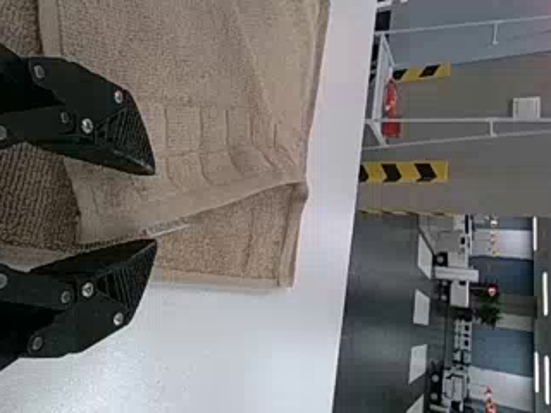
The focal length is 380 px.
Please report how much more distance separates the camera from pixel (462,391) than from the small pale strip at pixel (166,228). Round it. Use a full sentence.
Answer: Pixel (462,391) is more remote from the camera than the small pale strip at pixel (166,228) by 774cm.
Please report how much more distance separates the camera from pixel (438,374) than from pixel (310,358). Round it. Use a full sentence.
Answer: Pixel (438,374) is more remote from the camera than pixel (310,358) by 827cm.
Please report how much more distance separates the camera from the brown towel at pixel (224,226) than from pixel (174,150). Round it. Use a full sentence.
Answer: The brown towel at pixel (224,226) is more remote from the camera than pixel (174,150) by 4cm.
Please report how much more distance separates the camera from pixel (482,332) than from pixel (179,52). Round it. Use a full sentence.
Answer: Pixel (482,332) is more remote from the camera than pixel (179,52) by 1328cm.
Report the depth value at pixel (407,327). Round it. Tell me briefly.
Answer: The range from the camera to pixel (407,327) is 557cm.
